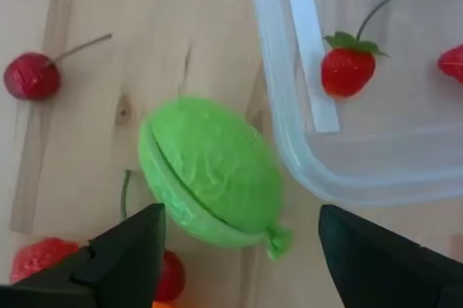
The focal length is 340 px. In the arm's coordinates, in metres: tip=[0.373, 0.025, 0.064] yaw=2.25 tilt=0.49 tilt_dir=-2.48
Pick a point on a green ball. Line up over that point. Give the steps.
Green ball: at (210, 185)
Spot straight below the gripper: (241, 216)
Offset right in the image ≈ -0.010 m
Offset up in the image ≈ 0.011 m
Image right, in the arm's axes = (cos(yaw), sin(yaw)) = (cos(2.25), sin(2.25)) = (-0.628, 0.778)
Image up, in the arm's axes = (-sin(yaw), cos(yaw)) = (-0.778, -0.628)
Move = offset right × image right + offset up × image up = -0.010 × (-0.628, 0.778) + 0.011 × (-0.778, -0.628) = (-0.002, -0.015) m
Goal = tip + move = (0.373, 0.025) + (-0.002, -0.015) = (0.371, 0.010) m
Length of the move = √((-0.002)² + (-0.015)²) = 0.015 m
Lined up already (within 0.02 m)? 0.015 < 0.02, so yes
